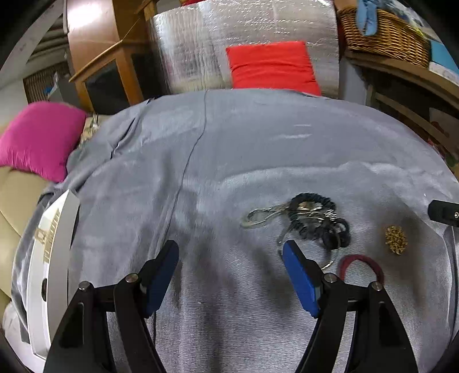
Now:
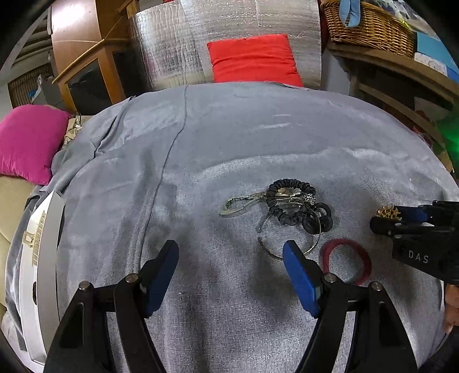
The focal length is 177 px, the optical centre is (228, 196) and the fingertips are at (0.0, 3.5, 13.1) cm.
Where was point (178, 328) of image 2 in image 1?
[195, 337]
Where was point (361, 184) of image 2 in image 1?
[379, 200]
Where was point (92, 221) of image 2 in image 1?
[109, 223]
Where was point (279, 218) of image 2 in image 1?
[300, 232]
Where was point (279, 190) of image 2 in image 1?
[301, 204]
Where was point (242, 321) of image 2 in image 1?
[258, 331]
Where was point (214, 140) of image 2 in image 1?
[235, 148]
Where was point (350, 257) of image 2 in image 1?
[366, 272]
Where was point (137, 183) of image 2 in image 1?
[156, 188]
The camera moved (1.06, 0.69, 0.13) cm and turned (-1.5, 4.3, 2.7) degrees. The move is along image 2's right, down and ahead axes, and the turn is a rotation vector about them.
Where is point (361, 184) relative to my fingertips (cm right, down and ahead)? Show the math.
In image 1: (379, 200)
Lens distortion: too large to triangulate
Depth by eye ~ 18.6 cm
Right of the camera ~ 17.8 cm
Down from the camera ~ -1.6 cm
From the fingertips = (right, down, depth) - fingertips = (17.8, -1.6, 18.6) - (0.0, 3.5, 13.1) = (17.8, -5.1, 5.5) cm
Between the fingers? no
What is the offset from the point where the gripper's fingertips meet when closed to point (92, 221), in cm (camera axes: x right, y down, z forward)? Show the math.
In image 1: (109, 223)
Lens distortion: too large to triangulate
Depth by eye ~ 21.8 cm
Right of the camera ~ -21.7 cm
Down from the camera ~ 4.0 cm
From the fingertips = (right, down, depth) - fingertips = (-21.7, 4.0, 21.8) - (0.0, 3.5, 13.1) = (-21.7, 0.5, 8.7) cm
Between the fingers? no
